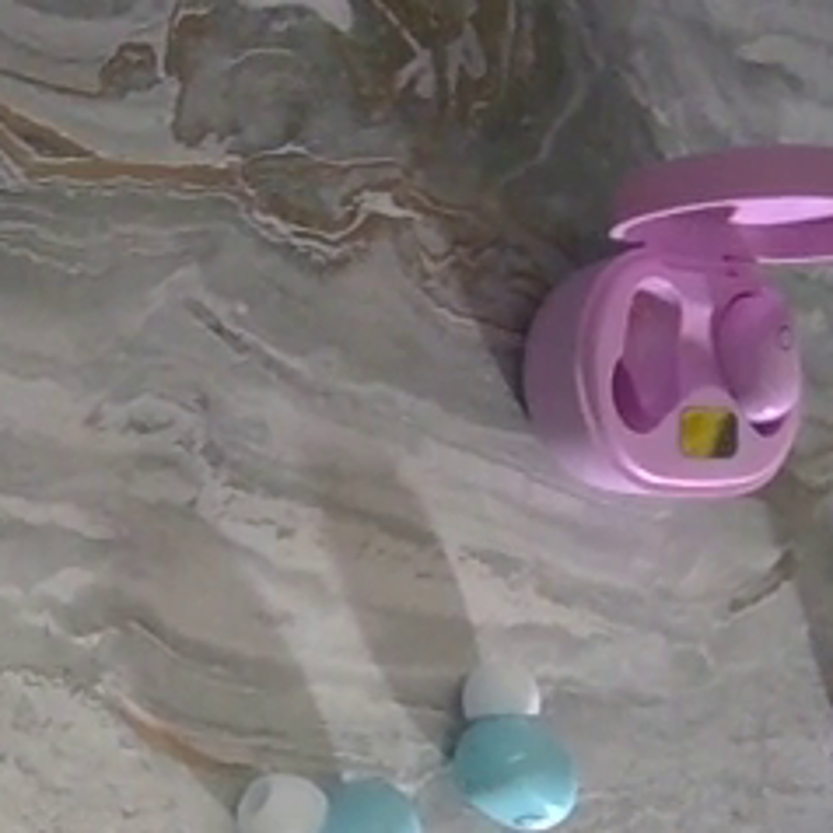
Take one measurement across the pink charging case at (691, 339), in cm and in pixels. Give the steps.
True span ~ 6.3 cm
Edges: (588, 485), (828, 149)
Apparent span = sqrt((828 - 588)**2 + (485 - 149)**2) = 413 px
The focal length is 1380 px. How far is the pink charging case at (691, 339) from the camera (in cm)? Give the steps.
Distance = focal length * true span / apparent span = 1380 * 6.3 / 413 = 21.1 cm
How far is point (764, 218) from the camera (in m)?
0.235
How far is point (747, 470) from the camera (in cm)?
23.6
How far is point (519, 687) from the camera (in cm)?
21.4
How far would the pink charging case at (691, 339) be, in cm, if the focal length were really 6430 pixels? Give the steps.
Distance = focal length * true span / apparent span = 6430 * 6.3 / 413 = 98.1 cm
